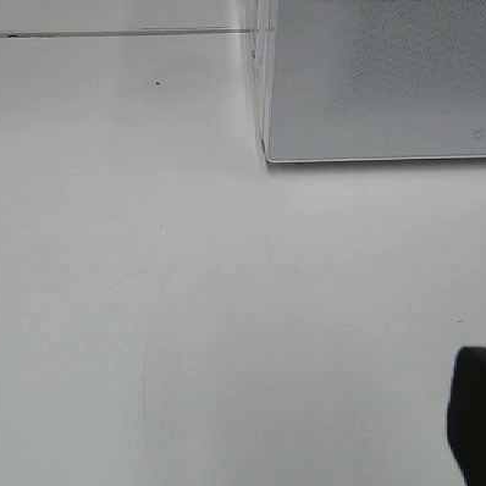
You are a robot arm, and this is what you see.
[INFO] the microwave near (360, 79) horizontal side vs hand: right
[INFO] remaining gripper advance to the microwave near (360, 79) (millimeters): 381
